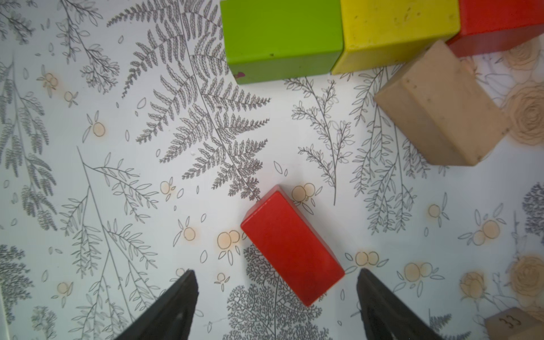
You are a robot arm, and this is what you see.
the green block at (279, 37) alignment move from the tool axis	right: 0.00 metres and up: 0.10 metres
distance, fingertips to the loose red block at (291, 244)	0.02 metres
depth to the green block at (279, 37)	0.10 metres
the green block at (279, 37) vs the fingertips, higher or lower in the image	higher
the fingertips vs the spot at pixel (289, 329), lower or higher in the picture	higher
